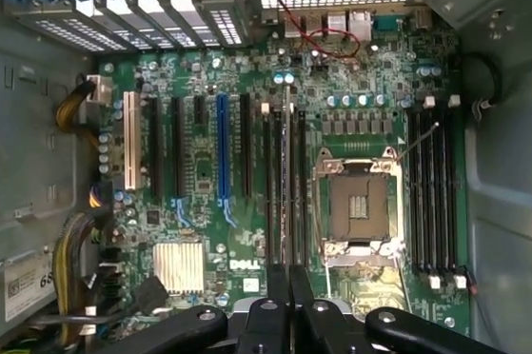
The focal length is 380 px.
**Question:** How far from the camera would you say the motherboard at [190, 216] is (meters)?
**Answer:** Estimated at 0.337 meters.

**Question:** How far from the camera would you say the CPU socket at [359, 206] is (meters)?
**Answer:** Estimated at 0.324 meters.

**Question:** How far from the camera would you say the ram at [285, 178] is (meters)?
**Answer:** Estimated at 0.328 meters.

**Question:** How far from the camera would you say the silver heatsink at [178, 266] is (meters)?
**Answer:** Estimated at 0.328 meters.

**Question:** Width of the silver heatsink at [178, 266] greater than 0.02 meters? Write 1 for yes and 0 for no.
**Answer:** 1

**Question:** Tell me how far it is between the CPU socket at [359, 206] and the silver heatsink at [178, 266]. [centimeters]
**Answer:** About 16.7 centimeters.

